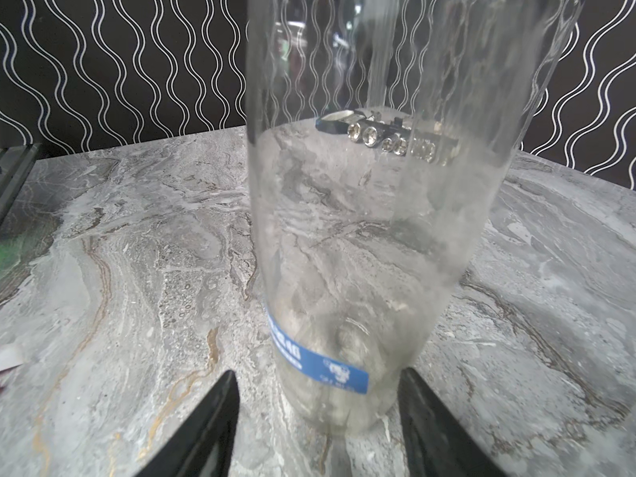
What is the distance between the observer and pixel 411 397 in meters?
0.080

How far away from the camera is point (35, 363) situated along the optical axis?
17.7 centimetres

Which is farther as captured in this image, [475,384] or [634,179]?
[634,179]

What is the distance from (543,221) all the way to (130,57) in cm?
65.2

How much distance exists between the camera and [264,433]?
5.91 inches

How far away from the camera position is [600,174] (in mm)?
411

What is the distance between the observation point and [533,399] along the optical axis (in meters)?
0.164

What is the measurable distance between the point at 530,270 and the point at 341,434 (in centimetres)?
21.9

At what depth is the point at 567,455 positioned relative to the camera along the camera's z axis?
0.472 ft

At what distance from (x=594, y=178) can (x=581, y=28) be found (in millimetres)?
210

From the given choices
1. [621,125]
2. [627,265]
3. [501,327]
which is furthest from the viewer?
[621,125]

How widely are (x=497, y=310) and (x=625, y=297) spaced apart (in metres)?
0.117

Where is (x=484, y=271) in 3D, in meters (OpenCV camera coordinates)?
(0.152, 0.028, 0.243)

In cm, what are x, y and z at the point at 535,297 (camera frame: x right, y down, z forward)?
(18.1, 4.6, 22.1)

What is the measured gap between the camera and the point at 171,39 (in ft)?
1.524

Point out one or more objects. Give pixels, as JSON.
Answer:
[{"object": "blue label", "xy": [313, 359]}, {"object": "bottle", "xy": [363, 206]}]

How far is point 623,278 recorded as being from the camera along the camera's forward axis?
23.8cm

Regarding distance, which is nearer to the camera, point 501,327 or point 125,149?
point 501,327
